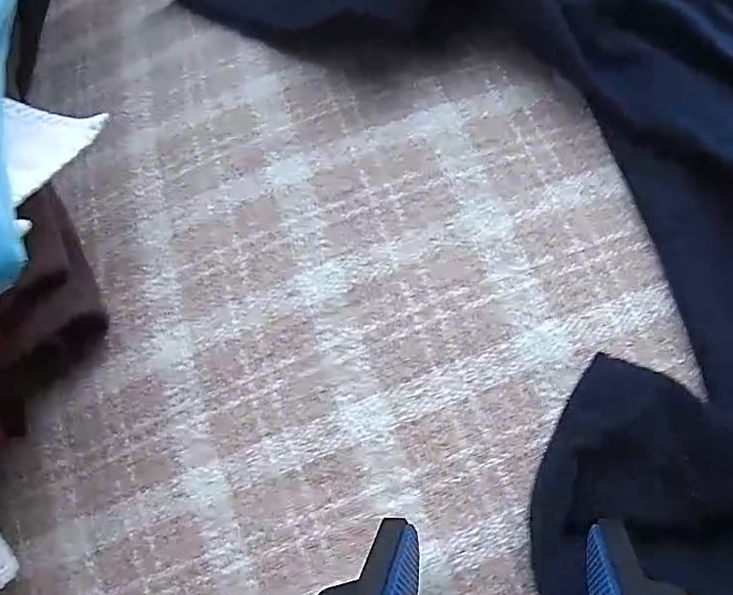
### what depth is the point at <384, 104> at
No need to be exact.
Roughly 19 cm from the viewpoint.

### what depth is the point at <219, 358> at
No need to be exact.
Roughly 16 cm from the viewpoint.

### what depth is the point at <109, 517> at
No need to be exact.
Roughly 15 cm from the viewpoint.

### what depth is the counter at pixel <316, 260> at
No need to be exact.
Roughly 17 cm from the viewpoint.

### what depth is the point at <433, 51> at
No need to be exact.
Roughly 19 cm from the viewpoint.

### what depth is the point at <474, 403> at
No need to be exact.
Roughly 15 cm from the viewpoint.

